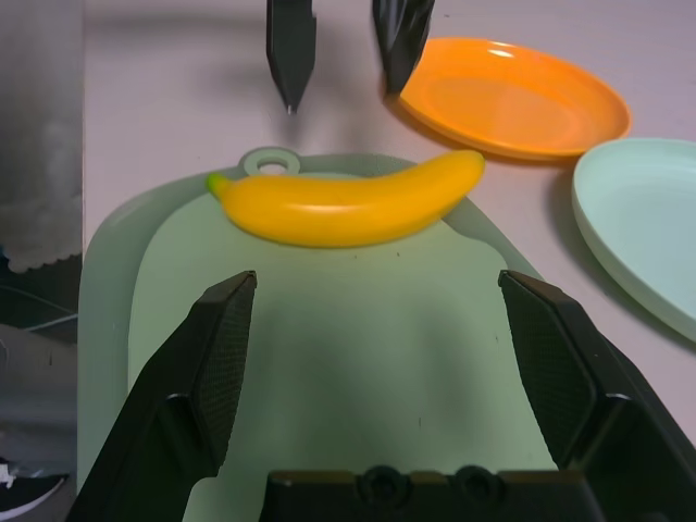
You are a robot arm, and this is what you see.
Between pixel (358, 81) and pixel (642, 340), the nearer to the camera turns out to be pixel (642, 340).
Between pixel (589, 195) and pixel (470, 56), the nearer to the camera turns out to be pixel (589, 195).
Between pixel (481, 371) and pixel (635, 501), the nearer to the camera turns out to be pixel (635, 501).
